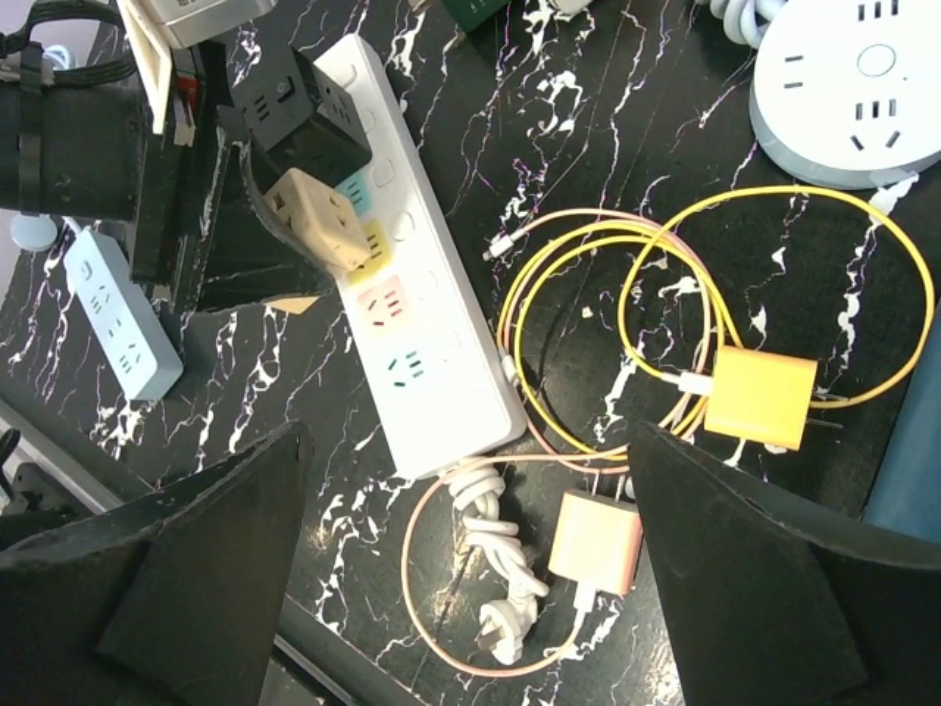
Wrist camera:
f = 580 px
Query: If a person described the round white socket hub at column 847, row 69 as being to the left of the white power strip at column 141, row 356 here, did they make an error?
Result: Yes
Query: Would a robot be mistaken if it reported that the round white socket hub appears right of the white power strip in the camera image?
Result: No
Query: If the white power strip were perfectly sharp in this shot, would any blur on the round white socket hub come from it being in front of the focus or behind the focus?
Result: In front of the focus
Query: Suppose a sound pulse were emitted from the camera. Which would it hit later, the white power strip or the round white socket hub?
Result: The white power strip
